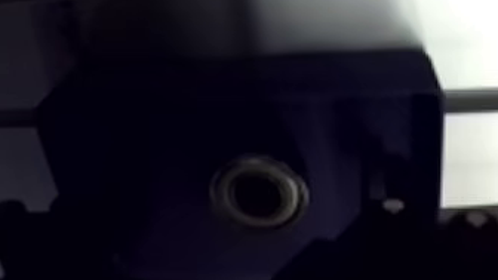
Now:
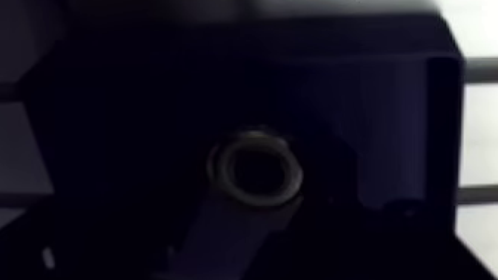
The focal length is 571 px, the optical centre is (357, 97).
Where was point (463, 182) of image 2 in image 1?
[446, 204]
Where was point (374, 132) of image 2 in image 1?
[365, 158]
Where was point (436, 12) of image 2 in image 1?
[420, 48]
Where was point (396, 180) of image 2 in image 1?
[386, 201]
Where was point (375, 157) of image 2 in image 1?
[367, 181]
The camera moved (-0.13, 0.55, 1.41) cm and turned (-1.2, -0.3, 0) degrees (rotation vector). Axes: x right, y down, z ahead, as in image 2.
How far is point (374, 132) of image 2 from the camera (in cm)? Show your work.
Same point in image 1: (365, 158)
Lens distortion: small
Without the rotation = (365, 158) rotated by (1.2, 0.3, 0) degrees = (368, 146)
Shift in y = 146 - 132 = 14 px
Pixels from centre = 146 - 97 = 49 px
Depth = (focal length * move down - pixels from centre * move ahead) / shift = (571 * 0.55 - 49 * 1.41) / 14 = (314.05 - 69.09) / 14 = 244.96 / 14 = 17.5 cm
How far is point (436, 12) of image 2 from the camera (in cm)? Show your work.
Same point in image 1: (420, 48)
Lens distortion: small
Without the rotation = (420, 48) rotated by (1.2, 0.3, 0) degrees = (423, 36)
Shift in y = 36 - 12 = 24 px
Pixels from centre = 36 - 97 = -61 px
Depth = (focal length * move down - pixels from centre * move ahead) / shift = (571 * 0.55 - (-61) * 1.41) / 24 = (314.05 - (-86.01)) / 24 = 400.06 / 24 = 16.7 cm
